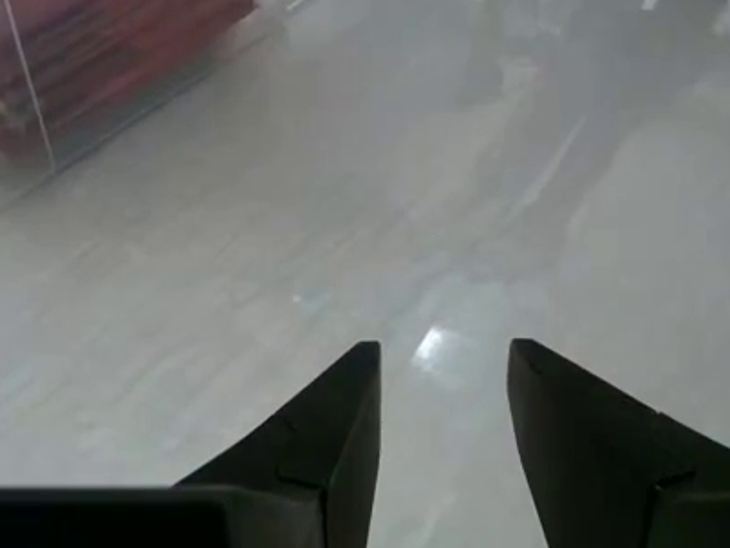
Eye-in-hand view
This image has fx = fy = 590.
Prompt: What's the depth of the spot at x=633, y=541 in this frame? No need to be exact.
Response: Around 6 cm.

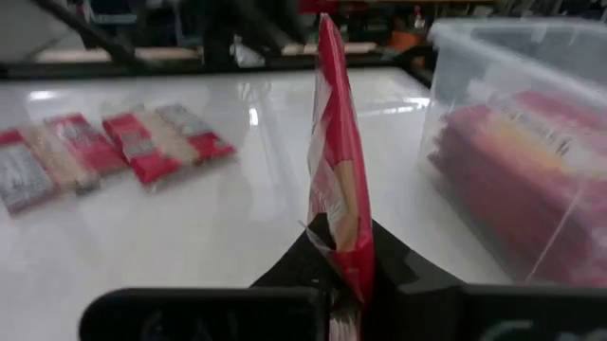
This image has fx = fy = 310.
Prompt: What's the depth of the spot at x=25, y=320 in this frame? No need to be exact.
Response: Around 19 cm.

